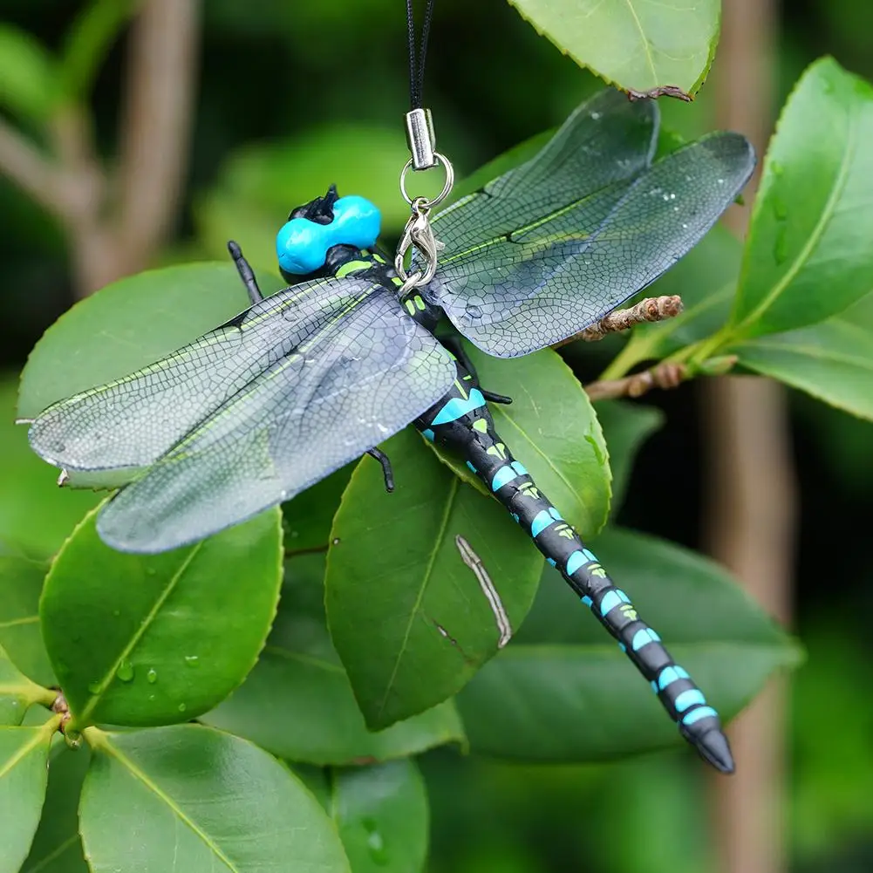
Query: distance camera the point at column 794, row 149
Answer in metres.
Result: The point at column 794, row 149 sits about 0.240 metres away.
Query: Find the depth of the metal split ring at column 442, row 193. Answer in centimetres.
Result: 24.2 centimetres from the camera.
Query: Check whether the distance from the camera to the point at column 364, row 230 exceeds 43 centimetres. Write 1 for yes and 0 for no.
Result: 0
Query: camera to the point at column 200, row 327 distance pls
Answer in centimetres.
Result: That's 23.7 centimetres.
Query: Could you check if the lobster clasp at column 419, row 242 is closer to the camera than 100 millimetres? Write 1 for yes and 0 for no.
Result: 0
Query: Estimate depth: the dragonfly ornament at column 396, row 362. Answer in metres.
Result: Close to 0.234 metres.
